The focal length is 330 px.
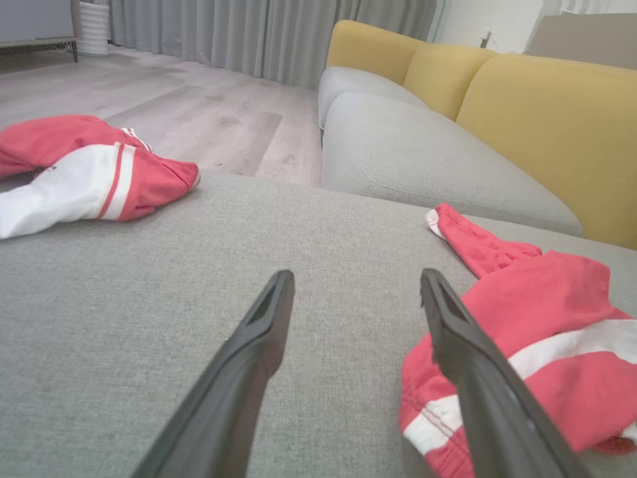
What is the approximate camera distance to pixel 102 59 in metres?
2.698

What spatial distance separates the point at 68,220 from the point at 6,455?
0.176 m

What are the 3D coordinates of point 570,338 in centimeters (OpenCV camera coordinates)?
(15.9, 6.3, 18.3)

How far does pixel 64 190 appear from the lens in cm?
28.2

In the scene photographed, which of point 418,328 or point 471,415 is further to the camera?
point 418,328

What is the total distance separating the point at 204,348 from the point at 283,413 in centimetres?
6.2

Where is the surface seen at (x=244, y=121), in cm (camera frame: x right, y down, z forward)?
(-42.5, -68.7, 197.9)

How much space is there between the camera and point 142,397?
0.171 metres

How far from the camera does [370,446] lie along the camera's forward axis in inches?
6.43

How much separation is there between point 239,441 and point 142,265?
218 mm

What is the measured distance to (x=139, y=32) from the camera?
10.864 ft

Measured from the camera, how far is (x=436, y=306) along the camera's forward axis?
8.6 cm

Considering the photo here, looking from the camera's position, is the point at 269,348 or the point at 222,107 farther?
the point at 222,107

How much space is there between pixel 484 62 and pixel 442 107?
0.283m

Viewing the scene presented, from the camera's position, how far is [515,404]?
0.185ft

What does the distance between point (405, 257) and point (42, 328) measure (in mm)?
270

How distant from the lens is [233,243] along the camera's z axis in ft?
0.942

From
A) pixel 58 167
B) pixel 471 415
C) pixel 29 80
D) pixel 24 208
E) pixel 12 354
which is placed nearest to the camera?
pixel 471 415

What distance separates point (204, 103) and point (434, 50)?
150.0cm

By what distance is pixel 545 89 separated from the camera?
0.951 meters

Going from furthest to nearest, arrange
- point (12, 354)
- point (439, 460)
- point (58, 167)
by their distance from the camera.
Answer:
point (58, 167)
point (12, 354)
point (439, 460)

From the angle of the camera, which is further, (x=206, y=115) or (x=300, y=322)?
(x=206, y=115)

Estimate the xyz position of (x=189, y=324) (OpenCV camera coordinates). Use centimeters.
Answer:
(-8.0, 5.4, 21.0)
